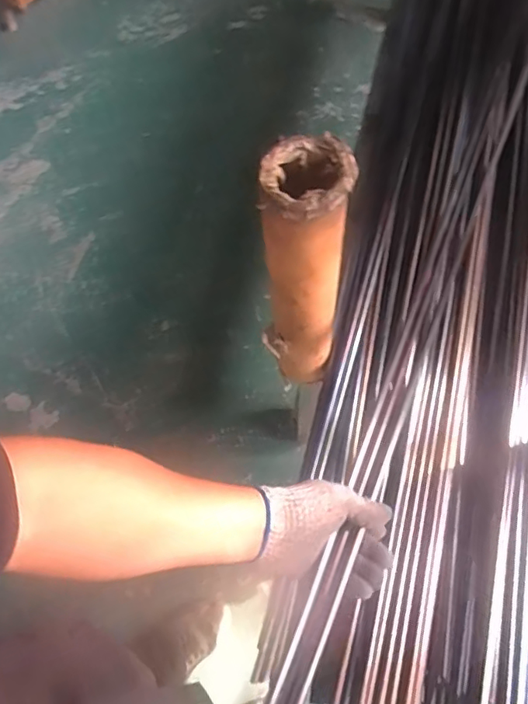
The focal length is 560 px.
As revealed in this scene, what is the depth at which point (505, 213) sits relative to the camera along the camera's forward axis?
1.01 meters

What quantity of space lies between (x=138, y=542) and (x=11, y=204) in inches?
68.11

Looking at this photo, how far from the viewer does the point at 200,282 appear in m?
1.72

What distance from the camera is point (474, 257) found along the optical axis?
1.00 metres

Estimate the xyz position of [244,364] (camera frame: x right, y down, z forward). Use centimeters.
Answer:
(-5.7, 3.7, 161.3)

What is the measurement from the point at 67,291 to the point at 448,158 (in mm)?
1211

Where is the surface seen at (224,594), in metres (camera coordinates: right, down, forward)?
(-0.097, 0.595, 1.380)

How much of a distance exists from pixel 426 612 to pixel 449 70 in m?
1.02

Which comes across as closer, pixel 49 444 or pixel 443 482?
pixel 49 444

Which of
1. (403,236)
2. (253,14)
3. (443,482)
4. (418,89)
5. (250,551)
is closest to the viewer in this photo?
(250,551)

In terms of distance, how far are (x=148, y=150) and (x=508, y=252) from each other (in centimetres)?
138.6

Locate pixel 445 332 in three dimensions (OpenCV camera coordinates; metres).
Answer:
(0.309, -0.032, 0.955)

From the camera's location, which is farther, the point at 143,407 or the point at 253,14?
the point at 253,14

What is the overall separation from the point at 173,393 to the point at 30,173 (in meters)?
0.99

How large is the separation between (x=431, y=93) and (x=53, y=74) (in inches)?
60.98

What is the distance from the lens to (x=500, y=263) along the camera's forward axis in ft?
3.23

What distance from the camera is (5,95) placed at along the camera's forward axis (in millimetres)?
2086

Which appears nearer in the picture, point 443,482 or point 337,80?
point 443,482

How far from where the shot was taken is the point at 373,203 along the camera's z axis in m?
1.09

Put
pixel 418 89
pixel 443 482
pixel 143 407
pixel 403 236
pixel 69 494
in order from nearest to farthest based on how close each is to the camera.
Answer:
pixel 69 494 < pixel 443 482 < pixel 403 236 < pixel 418 89 < pixel 143 407

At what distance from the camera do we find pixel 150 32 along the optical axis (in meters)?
2.14

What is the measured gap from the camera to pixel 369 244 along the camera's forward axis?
1041mm

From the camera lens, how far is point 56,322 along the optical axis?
171.8 centimetres
